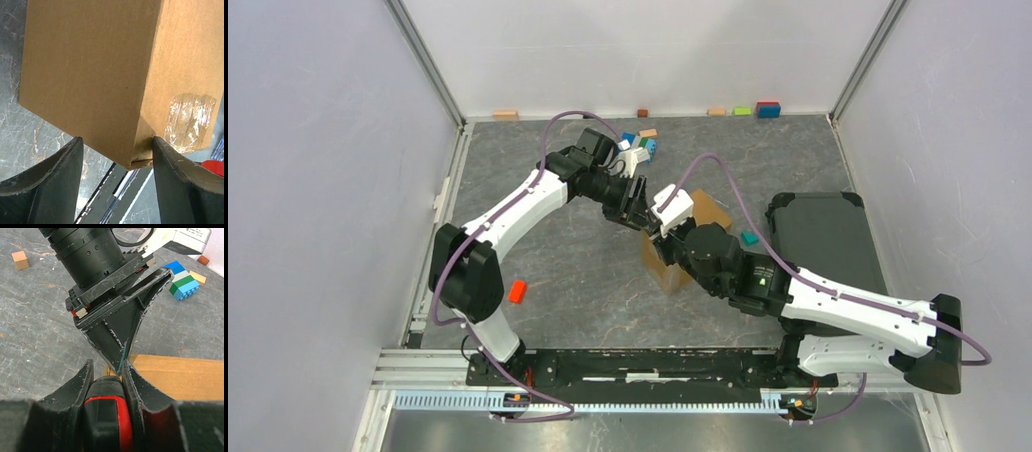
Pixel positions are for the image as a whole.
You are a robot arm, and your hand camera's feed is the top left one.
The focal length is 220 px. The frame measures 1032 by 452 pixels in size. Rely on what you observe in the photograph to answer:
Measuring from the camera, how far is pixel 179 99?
153 mm

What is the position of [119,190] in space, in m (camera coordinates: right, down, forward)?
(0.017, 0.161, 0.441)

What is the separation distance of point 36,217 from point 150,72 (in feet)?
0.302

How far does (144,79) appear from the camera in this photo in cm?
12.5

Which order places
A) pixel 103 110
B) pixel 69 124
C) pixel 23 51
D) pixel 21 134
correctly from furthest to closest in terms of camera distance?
1. pixel 21 134
2. pixel 23 51
3. pixel 69 124
4. pixel 103 110

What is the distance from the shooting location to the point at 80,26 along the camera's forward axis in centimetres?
16.2

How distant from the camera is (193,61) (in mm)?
152

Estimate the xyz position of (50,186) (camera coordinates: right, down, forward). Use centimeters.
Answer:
(-2.2, 2.6, 7.7)

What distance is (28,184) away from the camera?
72 mm

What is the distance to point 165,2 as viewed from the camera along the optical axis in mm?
118

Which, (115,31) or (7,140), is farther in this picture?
(7,140)

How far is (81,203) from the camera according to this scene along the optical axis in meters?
0.381

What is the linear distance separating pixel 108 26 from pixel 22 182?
10.7 centimetres

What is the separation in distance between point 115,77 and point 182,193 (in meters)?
0.085

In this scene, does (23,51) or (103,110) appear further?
(23,51)

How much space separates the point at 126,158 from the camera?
5.35 inches

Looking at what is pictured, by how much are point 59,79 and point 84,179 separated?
0.767ft
